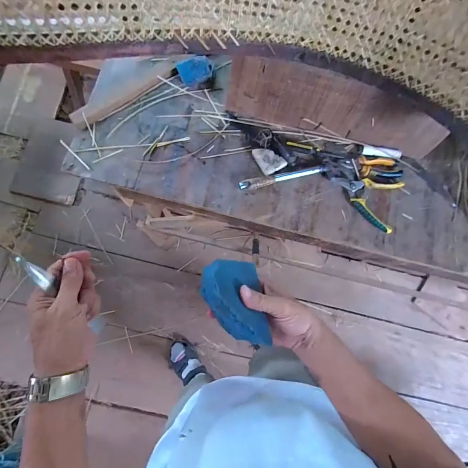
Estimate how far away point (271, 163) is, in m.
0.69
